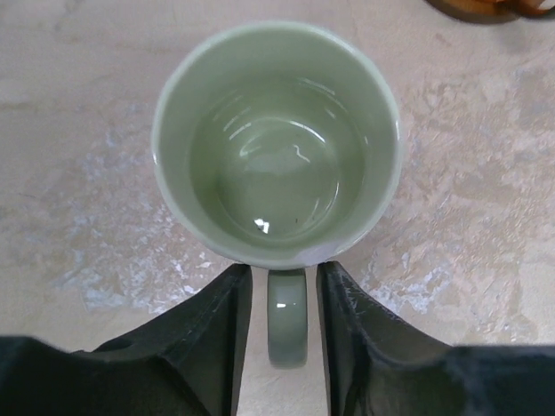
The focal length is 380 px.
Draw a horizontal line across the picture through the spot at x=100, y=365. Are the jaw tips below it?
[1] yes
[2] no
[2] no
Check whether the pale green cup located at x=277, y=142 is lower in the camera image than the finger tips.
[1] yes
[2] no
[2] no
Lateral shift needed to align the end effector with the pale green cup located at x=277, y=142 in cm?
0.6 centimetres left.
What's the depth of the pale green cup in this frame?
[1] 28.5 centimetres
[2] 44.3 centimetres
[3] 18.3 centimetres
[3] 18.3 centimetres
